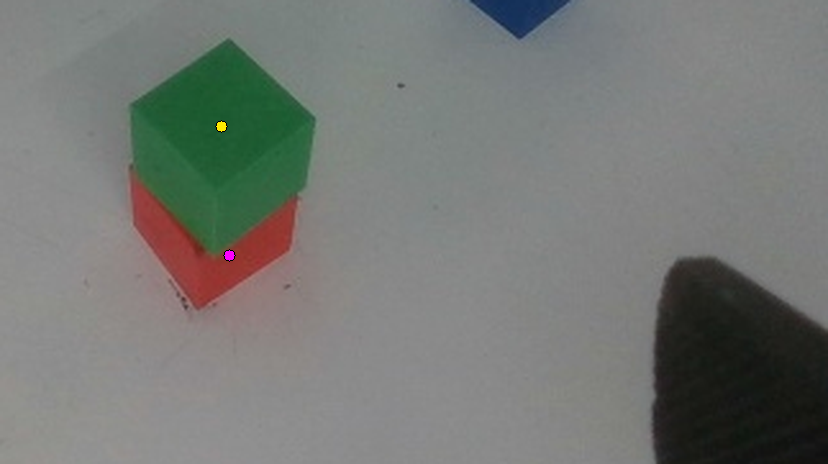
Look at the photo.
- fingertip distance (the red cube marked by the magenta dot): 35.3 centimetres
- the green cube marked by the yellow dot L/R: left
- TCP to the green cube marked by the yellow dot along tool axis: 28.5 centimetres
